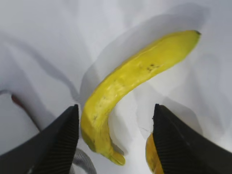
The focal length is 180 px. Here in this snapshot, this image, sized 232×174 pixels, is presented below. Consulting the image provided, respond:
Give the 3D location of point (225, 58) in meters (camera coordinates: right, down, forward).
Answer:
(0.115, -0.023, 0.189)

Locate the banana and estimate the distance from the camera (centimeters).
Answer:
(134, 76), 18.8 centimeters

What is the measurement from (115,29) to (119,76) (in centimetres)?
6.5

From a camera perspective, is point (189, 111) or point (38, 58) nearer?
point (189, 111)

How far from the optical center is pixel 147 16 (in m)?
0.204

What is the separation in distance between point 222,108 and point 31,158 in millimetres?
205

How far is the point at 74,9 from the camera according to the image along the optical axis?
0.759ft

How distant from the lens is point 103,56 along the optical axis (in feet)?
0.771

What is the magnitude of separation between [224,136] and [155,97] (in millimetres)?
90

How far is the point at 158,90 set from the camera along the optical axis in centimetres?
22.2

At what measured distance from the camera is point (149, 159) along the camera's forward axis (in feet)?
0.629

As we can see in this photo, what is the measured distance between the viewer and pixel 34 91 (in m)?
0.293

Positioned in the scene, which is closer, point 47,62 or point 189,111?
point 189,111

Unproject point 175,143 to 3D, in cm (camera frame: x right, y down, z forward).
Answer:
(2.7, 2.9, 8.3)

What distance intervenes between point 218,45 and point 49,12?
0.214 meters

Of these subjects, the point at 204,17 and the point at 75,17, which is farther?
the point at 75,17

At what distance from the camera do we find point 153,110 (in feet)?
0.761

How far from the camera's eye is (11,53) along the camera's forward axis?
0.288m

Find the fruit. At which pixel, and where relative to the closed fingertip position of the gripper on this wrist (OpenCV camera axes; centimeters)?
(151, 155), offset (3.8, 5.5, 7.0)
